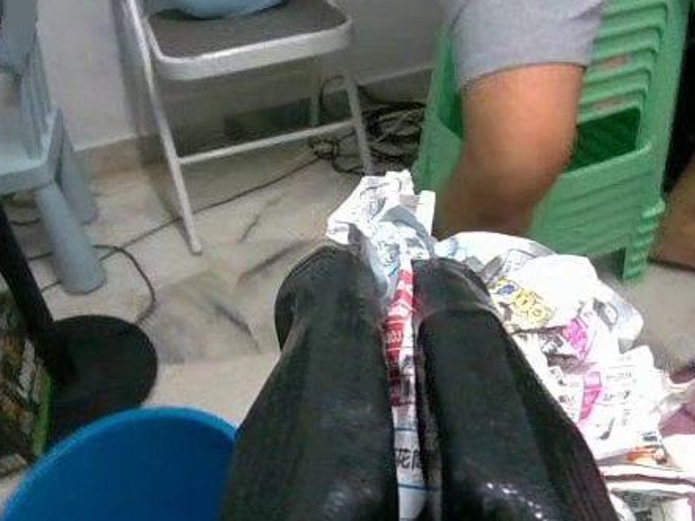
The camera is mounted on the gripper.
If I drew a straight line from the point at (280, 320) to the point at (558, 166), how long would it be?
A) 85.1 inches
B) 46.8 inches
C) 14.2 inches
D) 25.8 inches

D

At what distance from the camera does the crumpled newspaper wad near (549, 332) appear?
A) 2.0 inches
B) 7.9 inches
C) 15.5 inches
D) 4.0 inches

D

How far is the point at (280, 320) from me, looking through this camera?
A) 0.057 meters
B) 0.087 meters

B

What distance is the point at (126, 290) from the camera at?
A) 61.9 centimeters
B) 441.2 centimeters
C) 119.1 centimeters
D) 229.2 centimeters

C

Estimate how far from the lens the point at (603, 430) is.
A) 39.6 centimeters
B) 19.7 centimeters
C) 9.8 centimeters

C

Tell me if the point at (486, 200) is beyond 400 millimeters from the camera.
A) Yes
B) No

A

